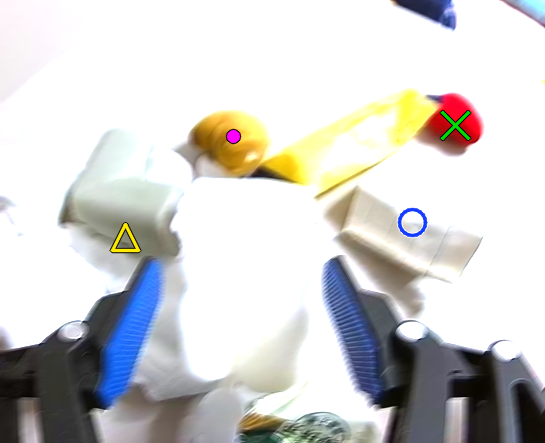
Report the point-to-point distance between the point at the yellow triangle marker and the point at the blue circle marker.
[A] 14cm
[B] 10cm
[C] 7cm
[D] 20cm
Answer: A
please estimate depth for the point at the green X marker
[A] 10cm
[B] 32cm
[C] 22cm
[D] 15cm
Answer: C
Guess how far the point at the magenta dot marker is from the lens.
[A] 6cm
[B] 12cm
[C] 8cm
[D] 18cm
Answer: D
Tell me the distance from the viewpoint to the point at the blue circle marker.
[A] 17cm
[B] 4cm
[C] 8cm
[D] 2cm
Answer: A
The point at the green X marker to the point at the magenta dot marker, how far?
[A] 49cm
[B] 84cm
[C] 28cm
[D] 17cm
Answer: D
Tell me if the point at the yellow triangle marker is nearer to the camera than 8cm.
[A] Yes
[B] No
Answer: B
